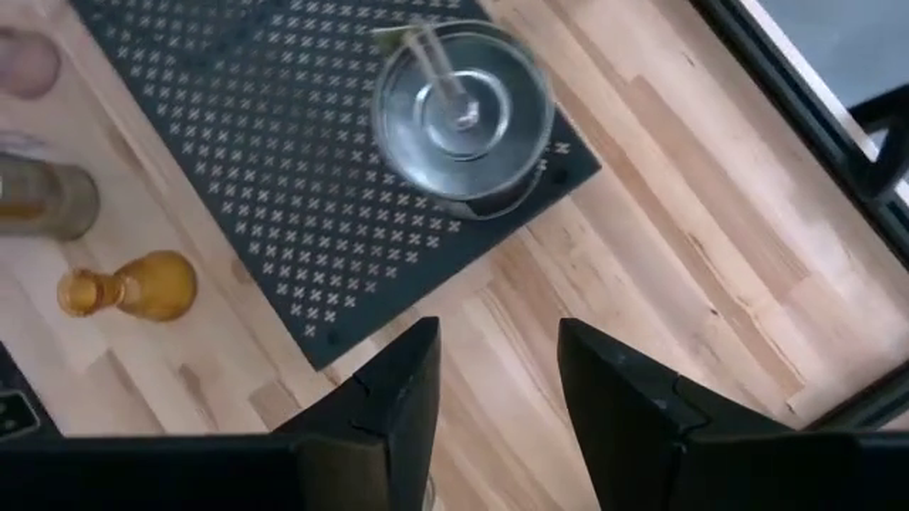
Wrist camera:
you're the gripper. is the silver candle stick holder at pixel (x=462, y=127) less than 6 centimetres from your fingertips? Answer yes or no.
no

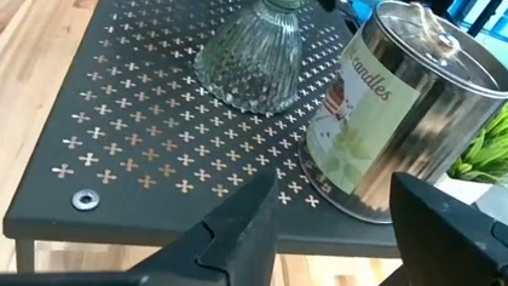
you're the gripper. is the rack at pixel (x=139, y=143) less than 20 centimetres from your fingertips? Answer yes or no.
yes

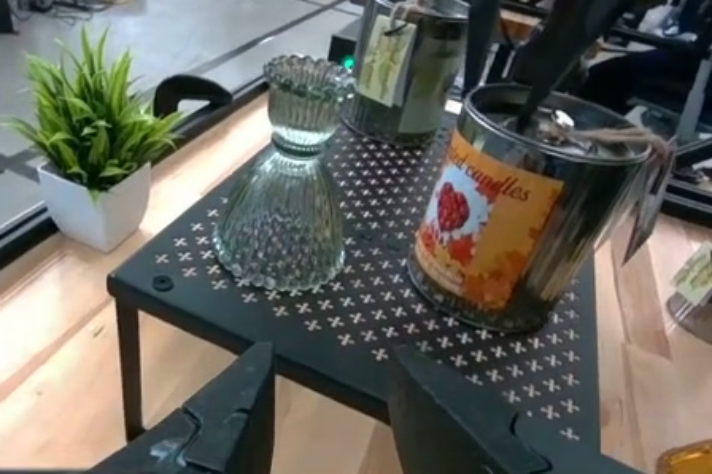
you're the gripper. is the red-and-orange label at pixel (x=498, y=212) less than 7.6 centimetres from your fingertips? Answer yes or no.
no

